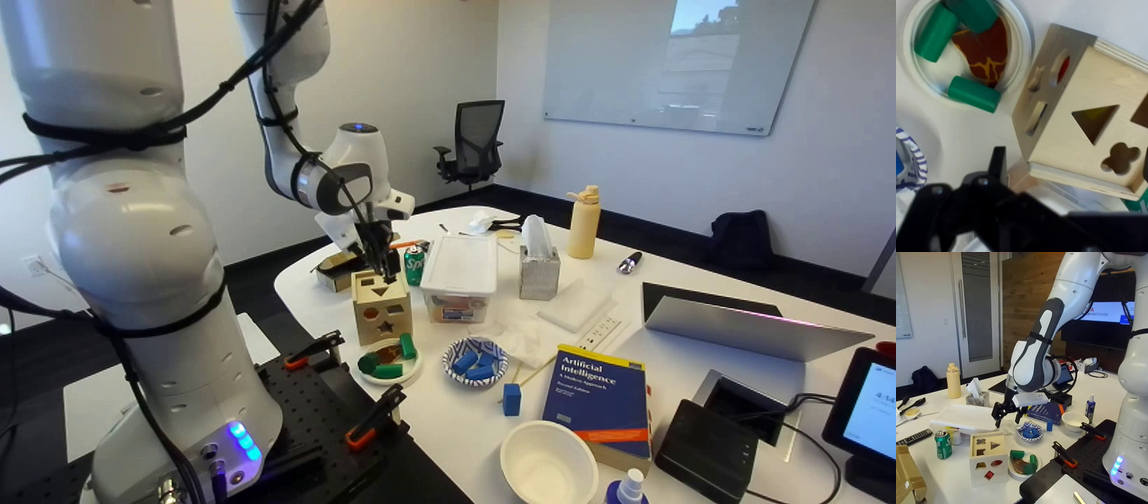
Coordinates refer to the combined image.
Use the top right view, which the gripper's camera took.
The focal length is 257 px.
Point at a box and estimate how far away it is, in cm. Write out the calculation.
Location: (1059, 140)
Edges: (1072, 185), (1134, 55)
Span in the image = √((1134 - 1072)² + (185 - 55)²) = 144 px
Real span ≈ 13.9 cm
Depth = focal length · real span / span in the image = 257 · 13.9 / 144 = 24.8 cm
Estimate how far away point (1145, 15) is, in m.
0.343
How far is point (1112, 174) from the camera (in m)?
0.284
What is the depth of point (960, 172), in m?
0.396
